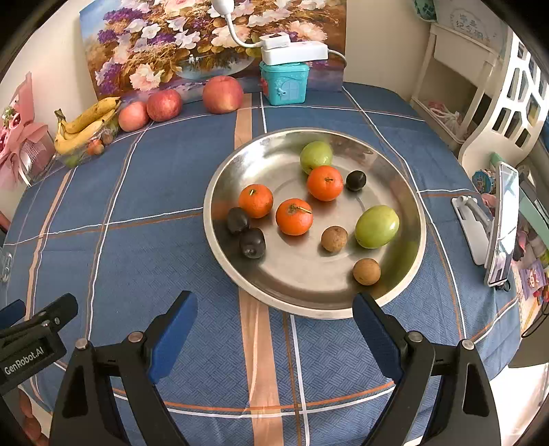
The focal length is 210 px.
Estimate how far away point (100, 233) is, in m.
0.22
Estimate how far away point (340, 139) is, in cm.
25.1
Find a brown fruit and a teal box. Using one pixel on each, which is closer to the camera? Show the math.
Brown fruit: at (334, 239), depth ≈ 19.2 cm
Teal box: at (284, 81), depth ≈ 30.1 cm
Compare the depths: 19.2 < 30.1
Answer: brown fruit
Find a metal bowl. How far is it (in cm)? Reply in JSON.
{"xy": [298, 278], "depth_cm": 19.4}
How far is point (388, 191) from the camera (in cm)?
22.9
